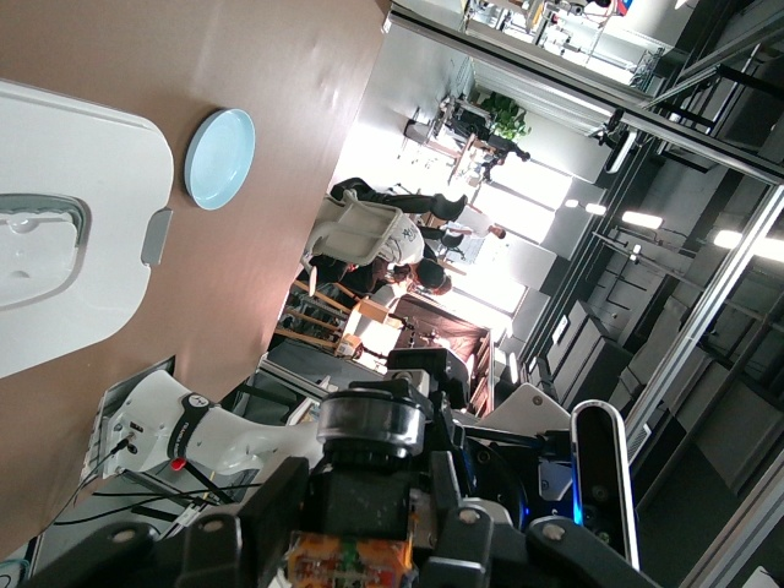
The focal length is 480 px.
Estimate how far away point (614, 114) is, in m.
1.273
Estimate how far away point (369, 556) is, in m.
0.142
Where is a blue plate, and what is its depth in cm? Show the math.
Location: (218, 158)
Opposite edges: (202, 207), (235, 109)
Span in pixels = sqrt((235 - 202)^2 + (207 - 109)^2) = 103 px
Physical span ≈ 18.0 cm
Depth = focal length * physical span / span in pixels = 480 * 18.0 / 103 = 83.9 cm
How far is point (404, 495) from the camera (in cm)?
15.6
